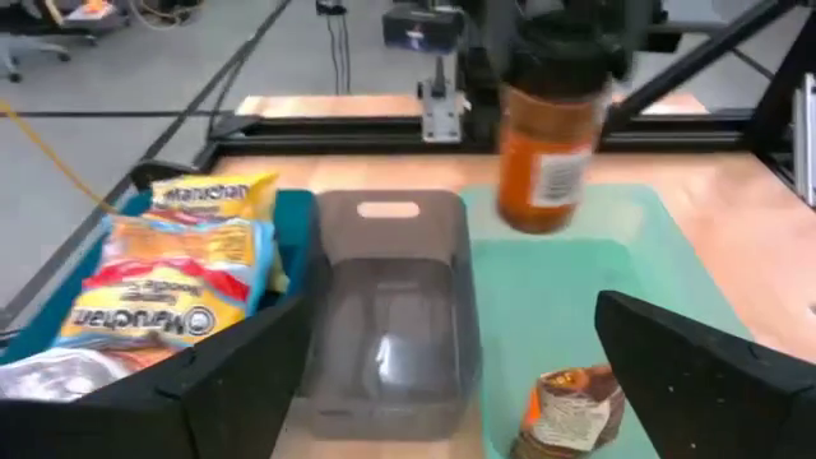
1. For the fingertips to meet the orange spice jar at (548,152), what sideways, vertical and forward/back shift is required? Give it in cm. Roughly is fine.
5 centimetres right, 3 centimetres up and 8 centimetres forward, gripper frame.
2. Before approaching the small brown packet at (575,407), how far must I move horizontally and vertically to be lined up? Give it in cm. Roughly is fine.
You'd go 7 centimetres right and 10 centimetres down.
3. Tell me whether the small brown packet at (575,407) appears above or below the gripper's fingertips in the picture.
The small brown packet at (575,407) appears below the gripper's fingertips in the picture.
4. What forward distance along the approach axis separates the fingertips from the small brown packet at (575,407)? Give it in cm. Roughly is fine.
Roughly 7 centimetres ahead of the tips.
